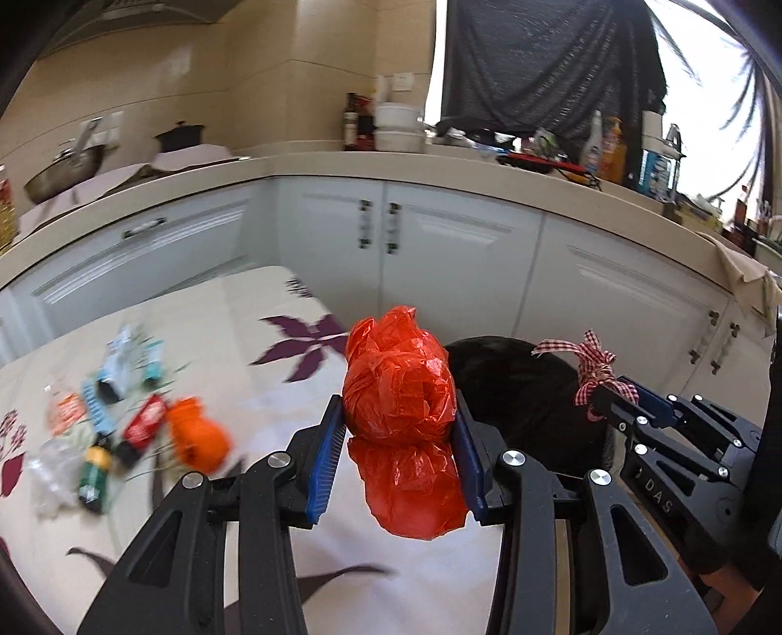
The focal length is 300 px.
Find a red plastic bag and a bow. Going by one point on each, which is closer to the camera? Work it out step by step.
Red plastic bag: pixel (397, 393), depth: about 9.2 cm
Bow: pixel (596, 371), depth: about 17.2 cm
Depths: 9.2 < 17.2
Closer to the camera: red plastic bag
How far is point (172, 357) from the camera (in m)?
0.255
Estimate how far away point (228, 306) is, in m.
0.343
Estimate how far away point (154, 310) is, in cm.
32.8
